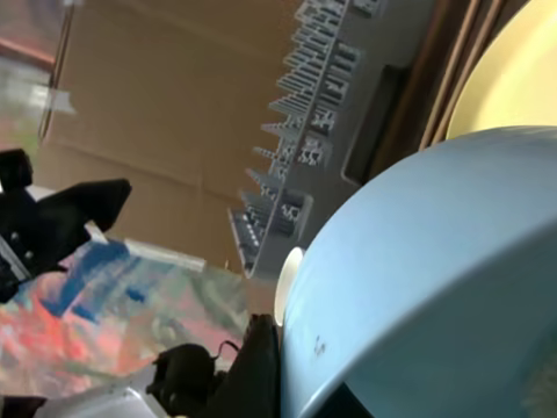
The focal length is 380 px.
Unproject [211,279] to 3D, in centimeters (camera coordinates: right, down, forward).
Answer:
(-19.5, 20.5, 110.0)

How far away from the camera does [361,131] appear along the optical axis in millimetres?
469

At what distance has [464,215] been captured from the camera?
0.204 feet

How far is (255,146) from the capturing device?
1015 mm

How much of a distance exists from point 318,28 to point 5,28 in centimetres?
73.8

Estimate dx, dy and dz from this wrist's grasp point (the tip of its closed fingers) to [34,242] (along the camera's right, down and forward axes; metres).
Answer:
(-0.229, -0.003, 0.255)

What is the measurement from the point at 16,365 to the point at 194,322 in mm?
508

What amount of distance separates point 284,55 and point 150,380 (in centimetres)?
80.1

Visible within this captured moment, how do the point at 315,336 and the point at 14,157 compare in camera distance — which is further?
the point at 14,157

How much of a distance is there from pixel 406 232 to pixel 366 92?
0.426m

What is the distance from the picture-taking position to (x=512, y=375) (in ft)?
0.390

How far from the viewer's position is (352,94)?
0.459 meters

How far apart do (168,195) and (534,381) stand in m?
0.974

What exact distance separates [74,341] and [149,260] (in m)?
0.324

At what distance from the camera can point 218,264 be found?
108.8cm

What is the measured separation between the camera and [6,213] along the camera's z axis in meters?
0.348

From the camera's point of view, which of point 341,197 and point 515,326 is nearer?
point 515,326

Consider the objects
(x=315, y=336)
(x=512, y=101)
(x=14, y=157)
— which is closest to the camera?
(x=315, y=336)

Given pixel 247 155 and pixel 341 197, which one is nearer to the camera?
pixel 341 197

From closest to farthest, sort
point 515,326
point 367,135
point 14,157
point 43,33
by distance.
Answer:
point 515,326 < point 14,157 < point 367,135 < point 43,33

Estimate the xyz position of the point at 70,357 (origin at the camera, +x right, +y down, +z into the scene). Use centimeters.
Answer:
(-60.2, 42.8, 107.7)

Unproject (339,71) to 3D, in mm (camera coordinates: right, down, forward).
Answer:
(73, -165, 451)

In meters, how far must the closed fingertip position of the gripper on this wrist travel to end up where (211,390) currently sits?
0.487

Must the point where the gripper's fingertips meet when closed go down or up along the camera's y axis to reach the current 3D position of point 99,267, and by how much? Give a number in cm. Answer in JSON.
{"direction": "down", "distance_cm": 12.7}

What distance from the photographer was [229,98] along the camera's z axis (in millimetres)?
970

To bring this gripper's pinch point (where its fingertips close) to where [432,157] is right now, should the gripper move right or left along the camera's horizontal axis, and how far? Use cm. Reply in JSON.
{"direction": "right", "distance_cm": 3.6}

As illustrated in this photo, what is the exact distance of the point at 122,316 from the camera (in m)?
1.078
